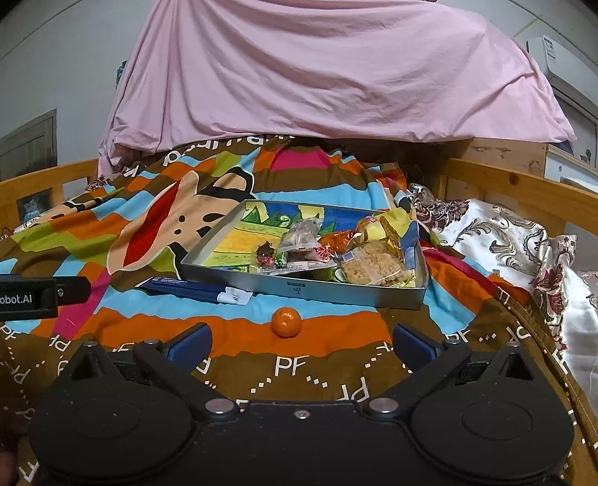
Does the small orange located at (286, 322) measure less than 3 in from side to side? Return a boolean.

true

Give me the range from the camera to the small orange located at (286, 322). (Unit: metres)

0.305 m

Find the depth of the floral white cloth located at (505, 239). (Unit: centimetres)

35.3 cm

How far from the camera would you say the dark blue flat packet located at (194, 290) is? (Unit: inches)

14.5 in

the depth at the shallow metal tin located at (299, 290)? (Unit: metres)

0.368 m

